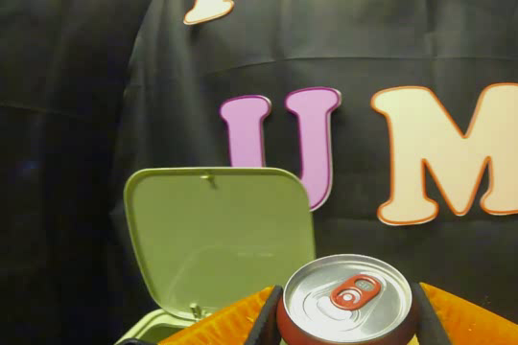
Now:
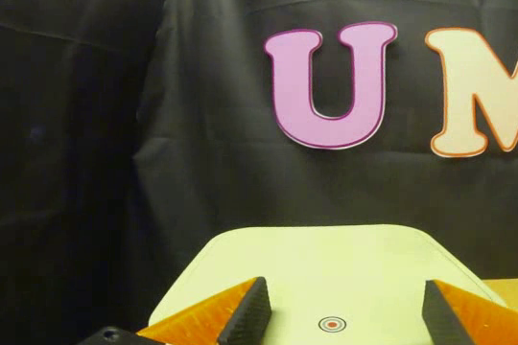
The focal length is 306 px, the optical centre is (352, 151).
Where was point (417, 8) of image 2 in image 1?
[366, 65]
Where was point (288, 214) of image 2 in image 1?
hidden
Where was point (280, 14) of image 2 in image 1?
[232, 78]
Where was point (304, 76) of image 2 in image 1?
[256, 144]
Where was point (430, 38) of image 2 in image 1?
[376, 101]
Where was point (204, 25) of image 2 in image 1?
[166, 86]
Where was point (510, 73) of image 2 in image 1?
[464, 131]
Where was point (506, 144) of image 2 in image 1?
[459, 208]
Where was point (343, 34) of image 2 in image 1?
[290, 101]
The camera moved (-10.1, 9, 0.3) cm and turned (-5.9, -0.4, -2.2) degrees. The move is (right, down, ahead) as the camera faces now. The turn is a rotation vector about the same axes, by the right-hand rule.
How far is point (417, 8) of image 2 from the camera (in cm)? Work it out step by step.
Same point in image 1: (366, 65)
Lens distortion: too large to triangulate
Depth ≈ 58.1 cm
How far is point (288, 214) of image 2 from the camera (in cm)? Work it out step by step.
Same point in image 1: hidden, so can't triangulate
Depth ≈ 70.4 cm
